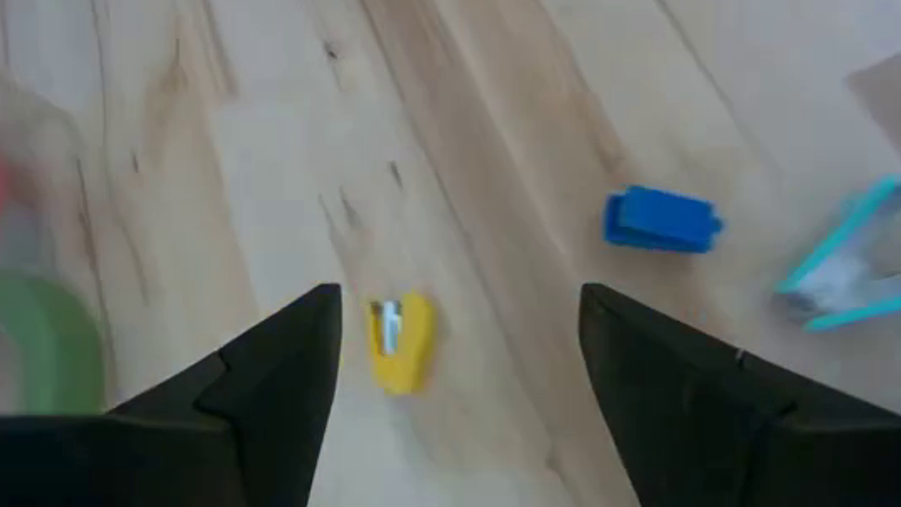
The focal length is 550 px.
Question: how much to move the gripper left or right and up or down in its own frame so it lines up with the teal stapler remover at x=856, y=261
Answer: 13.9 centimetres to the right, then 2.2 centimetres down

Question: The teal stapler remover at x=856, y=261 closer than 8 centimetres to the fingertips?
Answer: No

